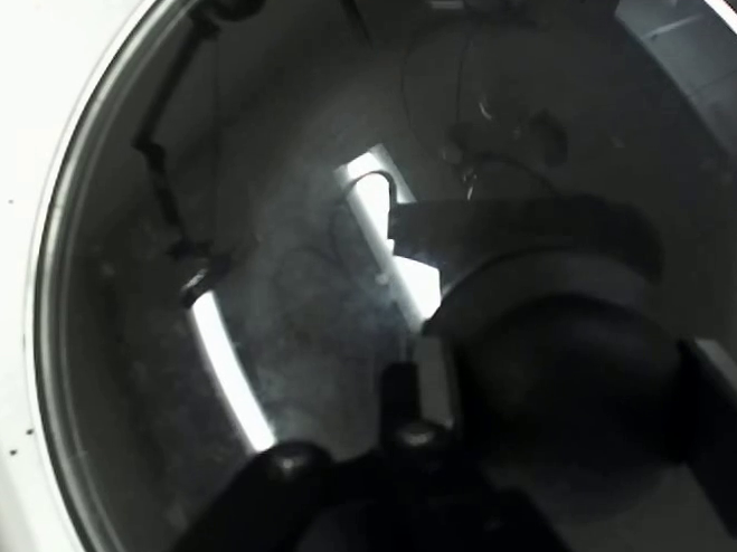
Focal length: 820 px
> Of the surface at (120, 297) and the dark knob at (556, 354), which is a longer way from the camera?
surface at (120, 297)
